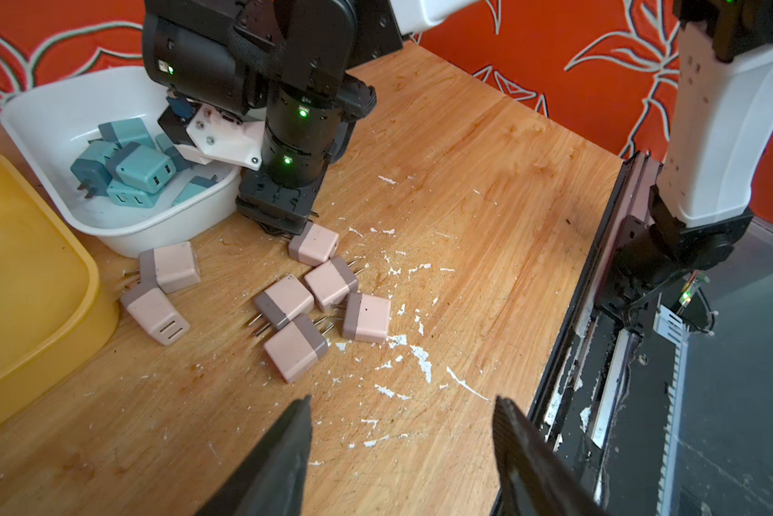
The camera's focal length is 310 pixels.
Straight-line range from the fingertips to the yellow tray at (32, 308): 387 mm.
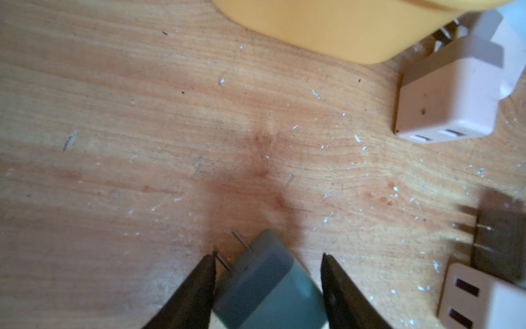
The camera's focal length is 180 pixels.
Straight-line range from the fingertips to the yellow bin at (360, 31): 117 mm.
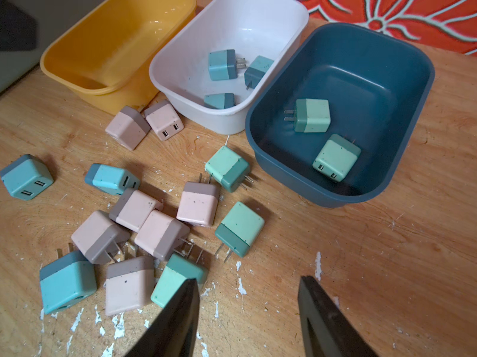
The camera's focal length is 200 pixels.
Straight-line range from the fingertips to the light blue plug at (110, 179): 225 mm.
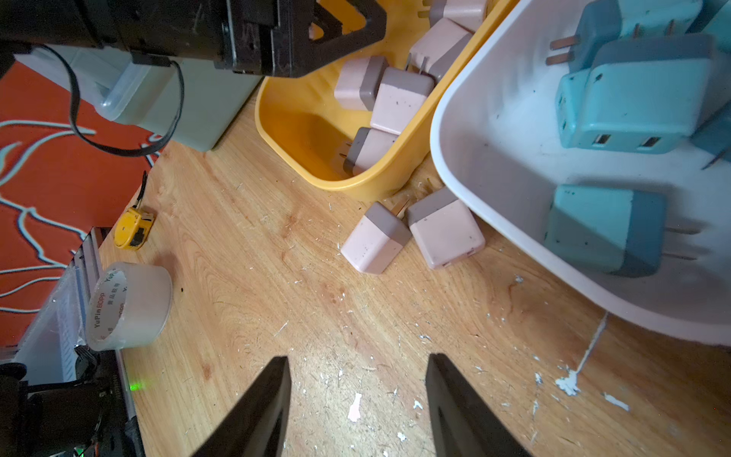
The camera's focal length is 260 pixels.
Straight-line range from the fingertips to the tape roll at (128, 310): 330 mm.
